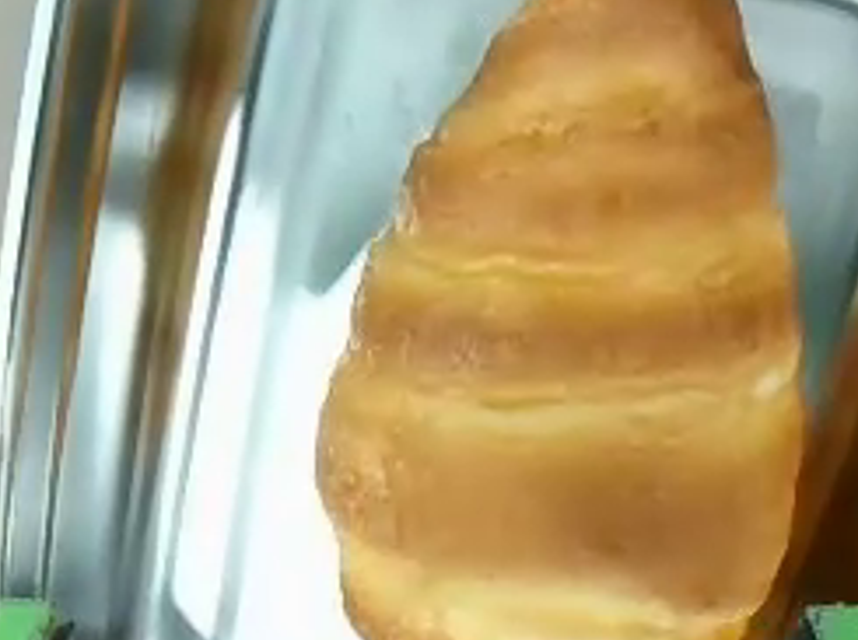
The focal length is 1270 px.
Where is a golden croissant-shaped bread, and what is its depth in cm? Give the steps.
Location: (562, 428)
Endpoints: (356, 321), (800, 450)
Apparent size = sqrt((800 - 356)^2 + (450 - 321)^2) = 462 px
Actual size: about 6.2 cm
Distance = focal length * actual size / apparent size = 1270 * 6.2 / 462 = 17.0 cm
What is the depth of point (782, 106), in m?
0.182
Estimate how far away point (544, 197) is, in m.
0.159
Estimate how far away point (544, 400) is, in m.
0.156
